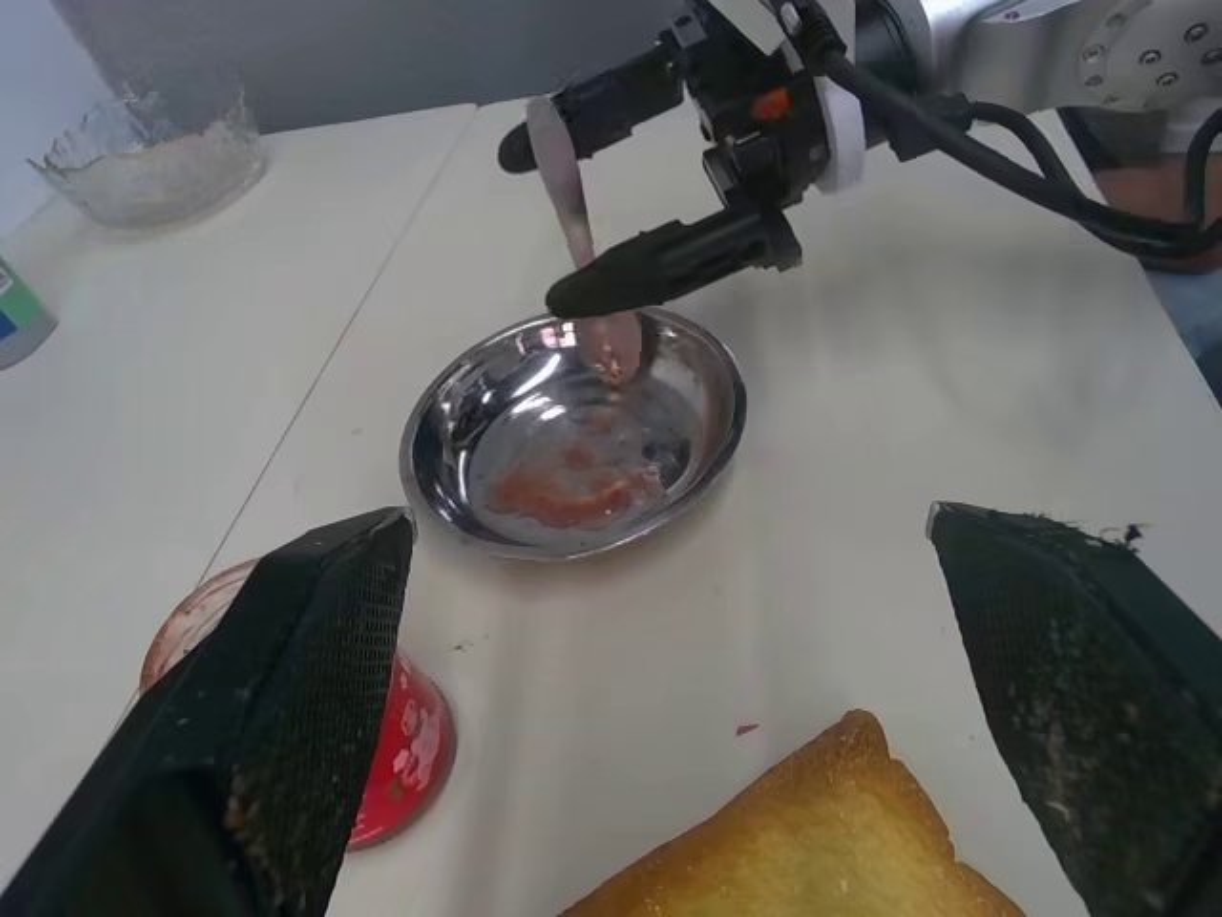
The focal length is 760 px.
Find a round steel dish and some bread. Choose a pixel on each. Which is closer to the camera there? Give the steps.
Round steel dish: at (520, 425), depth ≈ 33.3 cm
Bread: at (837, 835), depth ≈ 18.0 cm
Depths: 18.0 < 33.3
Closer: bread
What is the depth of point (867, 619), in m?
0.244
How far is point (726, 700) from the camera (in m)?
0.236
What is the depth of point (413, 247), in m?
0.482
